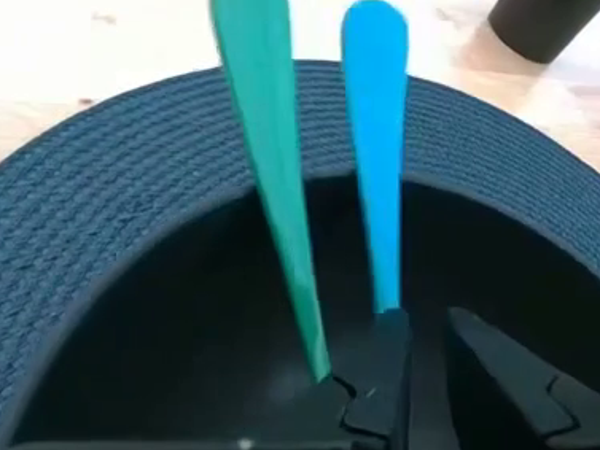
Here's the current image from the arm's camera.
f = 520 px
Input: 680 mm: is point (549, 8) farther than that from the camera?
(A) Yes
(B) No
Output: B
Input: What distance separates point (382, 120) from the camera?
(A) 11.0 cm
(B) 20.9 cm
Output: A
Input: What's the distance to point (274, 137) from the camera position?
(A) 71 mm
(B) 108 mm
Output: B
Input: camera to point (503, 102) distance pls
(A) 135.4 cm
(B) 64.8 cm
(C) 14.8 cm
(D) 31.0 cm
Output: D
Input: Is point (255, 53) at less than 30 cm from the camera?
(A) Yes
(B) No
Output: A
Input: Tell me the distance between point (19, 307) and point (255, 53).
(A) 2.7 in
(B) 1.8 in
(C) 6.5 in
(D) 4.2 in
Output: D
